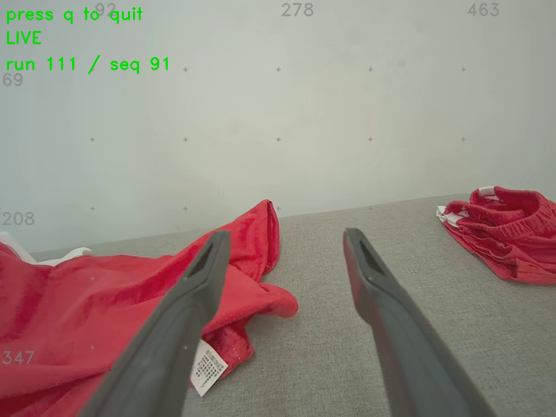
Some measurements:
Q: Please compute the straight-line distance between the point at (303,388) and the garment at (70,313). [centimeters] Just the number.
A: 20.6
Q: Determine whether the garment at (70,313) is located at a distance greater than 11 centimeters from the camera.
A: yes
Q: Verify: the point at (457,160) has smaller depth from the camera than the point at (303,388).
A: no
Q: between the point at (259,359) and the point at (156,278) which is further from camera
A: point at (156,278)
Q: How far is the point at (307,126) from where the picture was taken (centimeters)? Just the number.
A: 57.6
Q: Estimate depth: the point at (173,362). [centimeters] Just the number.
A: 6.0
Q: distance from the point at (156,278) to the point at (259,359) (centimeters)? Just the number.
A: 13.1
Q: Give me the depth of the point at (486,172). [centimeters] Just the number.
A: 60.3
